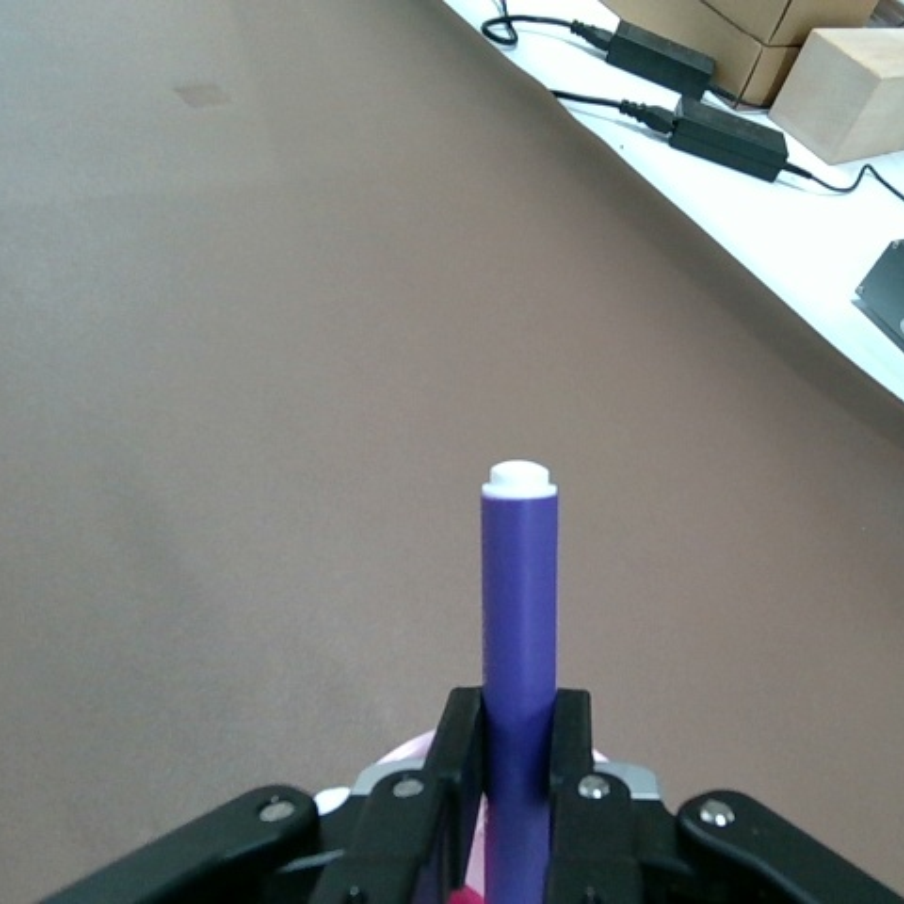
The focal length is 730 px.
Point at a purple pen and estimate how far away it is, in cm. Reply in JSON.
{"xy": [518, 622], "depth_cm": 14.5}
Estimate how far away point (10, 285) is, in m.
0.337
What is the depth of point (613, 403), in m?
0.407
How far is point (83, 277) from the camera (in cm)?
35.2
